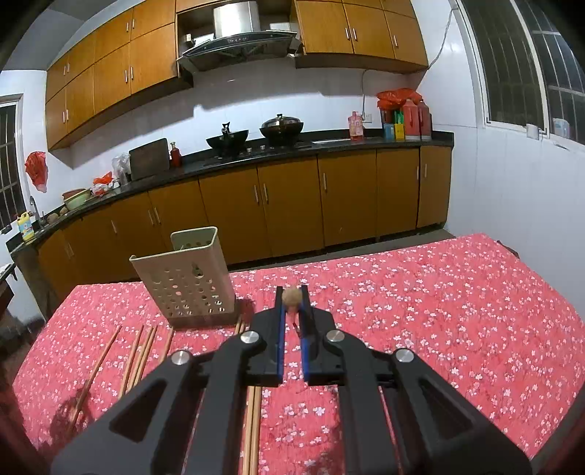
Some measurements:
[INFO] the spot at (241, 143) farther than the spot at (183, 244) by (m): 1.2
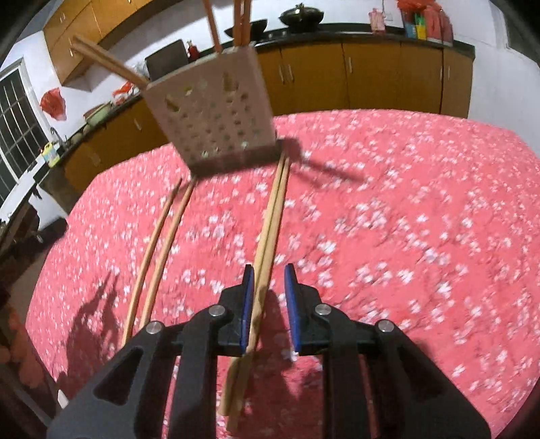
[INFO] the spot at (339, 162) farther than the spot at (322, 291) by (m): 0.1
